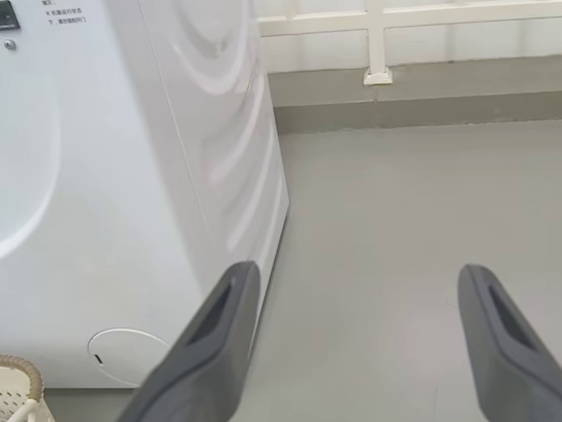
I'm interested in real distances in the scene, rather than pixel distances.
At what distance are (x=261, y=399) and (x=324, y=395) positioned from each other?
0.076 m

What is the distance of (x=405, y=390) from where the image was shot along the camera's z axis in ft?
1.913

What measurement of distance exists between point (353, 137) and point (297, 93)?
0.181 meters

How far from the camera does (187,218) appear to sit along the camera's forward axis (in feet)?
1.614

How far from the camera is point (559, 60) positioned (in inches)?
45.69

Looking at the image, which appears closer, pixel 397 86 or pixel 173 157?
pixel 173 157

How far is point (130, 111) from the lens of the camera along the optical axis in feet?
1.344

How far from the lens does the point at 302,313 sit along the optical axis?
719 mm

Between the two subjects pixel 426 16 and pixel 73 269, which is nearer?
pixel 73 269

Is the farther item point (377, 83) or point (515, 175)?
point (377, 83)

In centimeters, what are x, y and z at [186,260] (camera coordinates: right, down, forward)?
(-8.9, 4.6, 49.5)

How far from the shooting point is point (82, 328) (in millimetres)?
578

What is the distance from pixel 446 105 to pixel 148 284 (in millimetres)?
818

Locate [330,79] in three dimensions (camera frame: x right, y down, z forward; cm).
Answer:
(12.3, -33.0, 125.9)

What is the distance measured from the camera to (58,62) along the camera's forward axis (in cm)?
39.6

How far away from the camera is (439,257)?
76.1cm

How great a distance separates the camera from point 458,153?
1.002 meters

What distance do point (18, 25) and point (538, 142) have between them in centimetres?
93.7

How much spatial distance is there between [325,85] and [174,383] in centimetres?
120.6

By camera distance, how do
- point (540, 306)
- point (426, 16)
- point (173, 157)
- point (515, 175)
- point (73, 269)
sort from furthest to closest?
point (426, 16) → point (515, 175) → point (540, 306) → point (73, 269) → point (173, 157)

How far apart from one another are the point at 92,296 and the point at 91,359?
0.110m

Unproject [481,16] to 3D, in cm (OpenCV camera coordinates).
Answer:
(45.0, -43.9, 108.6)

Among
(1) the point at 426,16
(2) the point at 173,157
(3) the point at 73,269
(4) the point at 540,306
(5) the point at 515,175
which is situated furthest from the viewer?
(1) the point at 426,16
